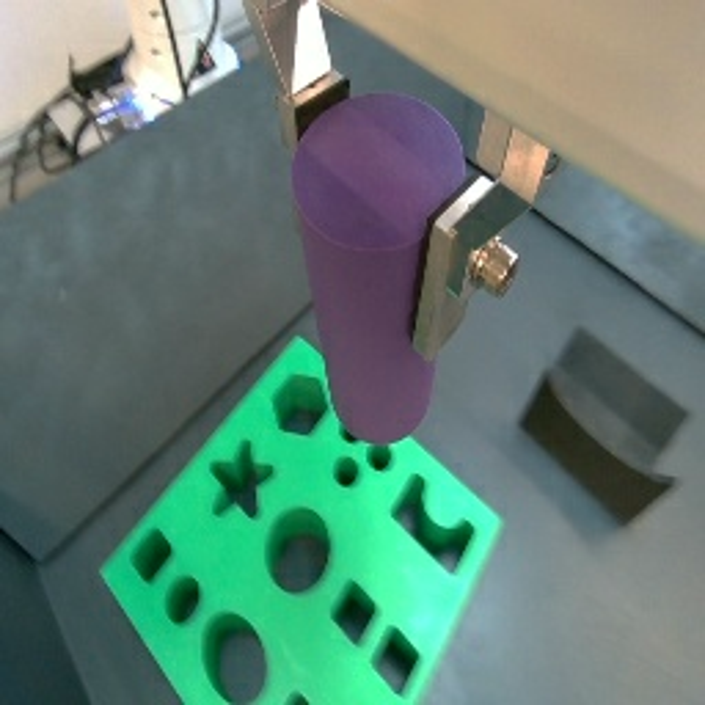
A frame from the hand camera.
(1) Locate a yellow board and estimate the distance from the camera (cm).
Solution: yellow board not visible
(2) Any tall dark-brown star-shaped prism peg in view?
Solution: no
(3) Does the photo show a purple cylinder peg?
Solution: yes
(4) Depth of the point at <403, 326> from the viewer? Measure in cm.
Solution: 13.4
